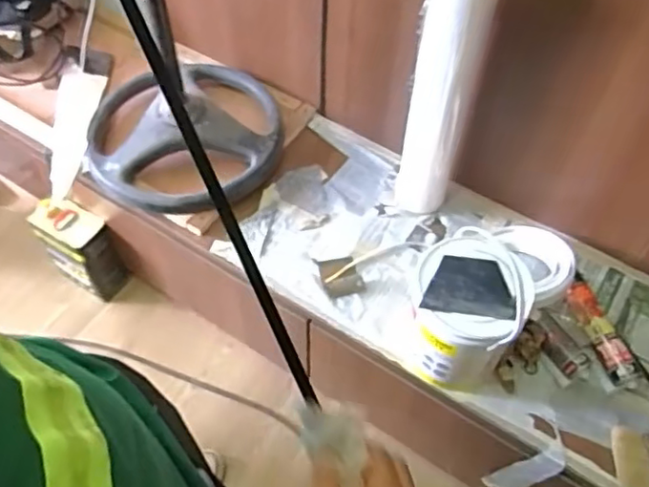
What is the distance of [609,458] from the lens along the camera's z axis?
957mm

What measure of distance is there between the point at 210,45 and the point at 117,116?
9.88 inches

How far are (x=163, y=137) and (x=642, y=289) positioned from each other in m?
0.942

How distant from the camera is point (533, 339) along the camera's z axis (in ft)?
3.360

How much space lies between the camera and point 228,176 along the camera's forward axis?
4.014 feet

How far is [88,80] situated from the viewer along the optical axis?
4.641ft

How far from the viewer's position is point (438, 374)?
1.012 meters

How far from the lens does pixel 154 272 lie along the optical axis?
1.459 m

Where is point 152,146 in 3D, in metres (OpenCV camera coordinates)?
(-0.338, -0.190, 1.223)

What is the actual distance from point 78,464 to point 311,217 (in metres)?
0.937

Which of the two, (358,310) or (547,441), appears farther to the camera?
(358,310)

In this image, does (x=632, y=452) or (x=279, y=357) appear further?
(x=279, y=357)

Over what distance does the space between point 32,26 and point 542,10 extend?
106.0cm

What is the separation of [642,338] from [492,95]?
1.669ft

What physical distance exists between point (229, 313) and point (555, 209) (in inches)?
28.61

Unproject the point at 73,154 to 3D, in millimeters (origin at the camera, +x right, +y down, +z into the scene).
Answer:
(-518, -184, 1283)

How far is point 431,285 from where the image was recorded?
904 millimetres

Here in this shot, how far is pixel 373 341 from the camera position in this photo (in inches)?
41.85

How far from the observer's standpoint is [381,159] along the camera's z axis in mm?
1294

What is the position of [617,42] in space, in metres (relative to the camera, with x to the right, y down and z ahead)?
(0.439, -0.302, 0.935)

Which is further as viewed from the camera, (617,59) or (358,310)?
(358,310)

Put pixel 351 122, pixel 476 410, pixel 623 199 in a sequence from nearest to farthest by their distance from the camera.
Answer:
1. pixel 476 410
2. pixel 623 199
3. pixel 351 122

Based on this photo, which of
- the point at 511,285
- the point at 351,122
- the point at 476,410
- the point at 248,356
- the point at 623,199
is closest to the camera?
the point at 511,285
